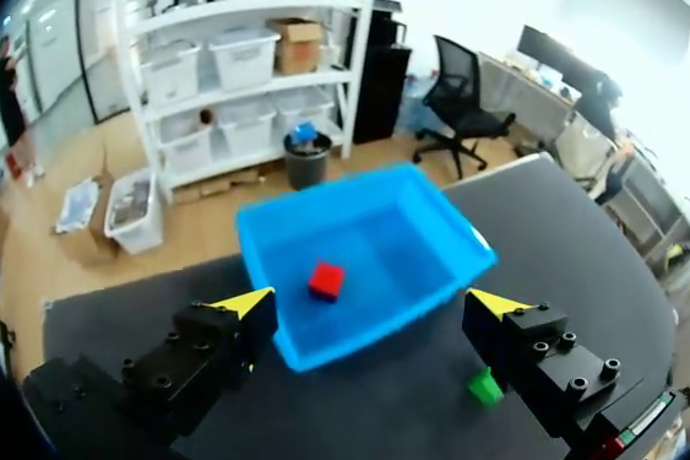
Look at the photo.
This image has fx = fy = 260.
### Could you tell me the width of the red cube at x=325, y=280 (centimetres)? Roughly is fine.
3 centimetres

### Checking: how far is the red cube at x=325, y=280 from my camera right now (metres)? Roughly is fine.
0.24 metres

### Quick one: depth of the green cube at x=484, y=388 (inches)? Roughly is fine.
7 inches

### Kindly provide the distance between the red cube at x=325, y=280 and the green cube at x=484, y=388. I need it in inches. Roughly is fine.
8 inches

